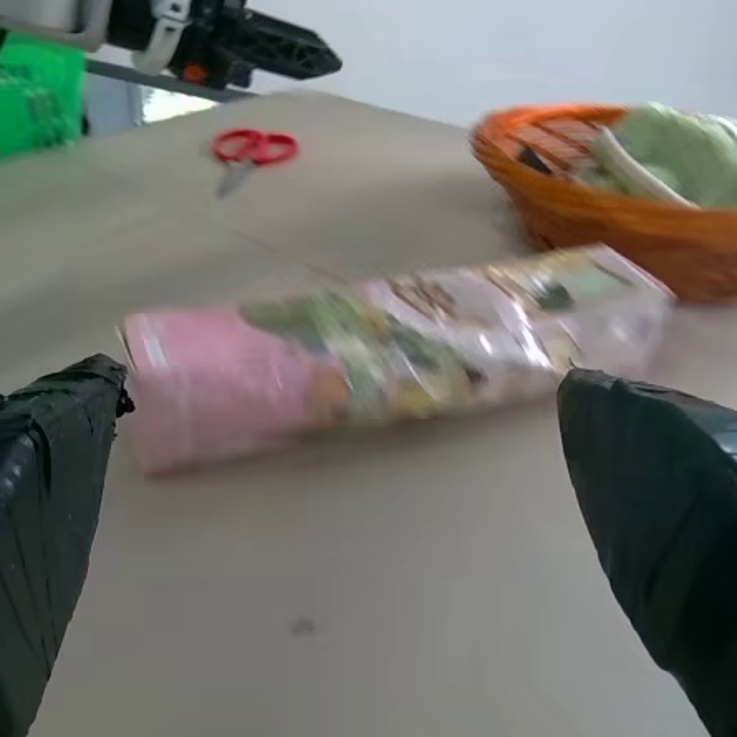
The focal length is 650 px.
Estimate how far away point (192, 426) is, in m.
0.252
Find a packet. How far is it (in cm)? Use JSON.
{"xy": [393, 348], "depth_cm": 26.4}
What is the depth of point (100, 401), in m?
0.090
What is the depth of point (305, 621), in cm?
20.8
